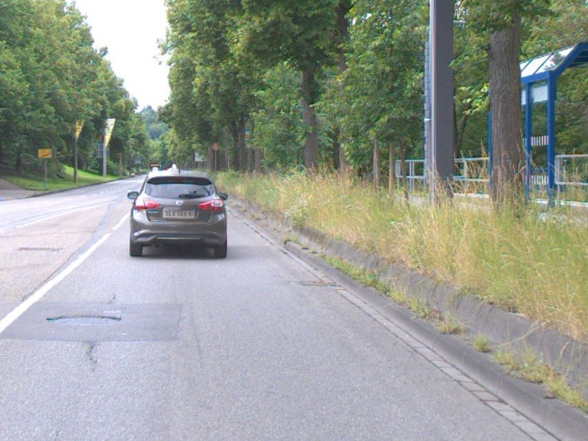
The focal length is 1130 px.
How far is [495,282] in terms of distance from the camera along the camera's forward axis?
1087cm

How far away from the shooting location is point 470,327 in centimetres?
1030

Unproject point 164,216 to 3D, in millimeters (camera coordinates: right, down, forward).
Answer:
(-2211, -62, 19240)

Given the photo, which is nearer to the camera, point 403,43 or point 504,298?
point 504,298

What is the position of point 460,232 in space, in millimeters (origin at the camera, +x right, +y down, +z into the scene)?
(1762, 110, 12146)

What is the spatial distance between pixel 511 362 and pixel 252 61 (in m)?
37.0

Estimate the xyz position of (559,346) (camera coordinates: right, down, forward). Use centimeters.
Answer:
(194, 88, 849)

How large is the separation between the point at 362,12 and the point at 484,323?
55.2ft

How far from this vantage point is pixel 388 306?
1255 centimetres

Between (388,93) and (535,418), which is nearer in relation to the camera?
(535,418)

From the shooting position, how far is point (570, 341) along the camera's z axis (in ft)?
27.4

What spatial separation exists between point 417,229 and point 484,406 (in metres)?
6.56

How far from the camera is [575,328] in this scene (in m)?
8.49

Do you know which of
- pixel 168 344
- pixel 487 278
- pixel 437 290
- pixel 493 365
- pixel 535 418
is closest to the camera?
pixel 535 418

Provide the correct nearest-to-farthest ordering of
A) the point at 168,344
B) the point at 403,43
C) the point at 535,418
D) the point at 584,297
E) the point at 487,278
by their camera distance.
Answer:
the point at 535,418
the point at 584,297
the point at 168,344
the point at 487,278
the point at 403,43

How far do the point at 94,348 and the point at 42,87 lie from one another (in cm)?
7117

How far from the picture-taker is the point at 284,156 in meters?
48.3

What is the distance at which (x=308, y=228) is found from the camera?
24.4 m

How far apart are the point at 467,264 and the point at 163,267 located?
24.9ft

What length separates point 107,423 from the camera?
22.6ft

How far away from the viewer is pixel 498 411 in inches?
298

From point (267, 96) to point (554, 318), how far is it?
41425 millimetres

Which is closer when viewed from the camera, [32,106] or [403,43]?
[403,43]
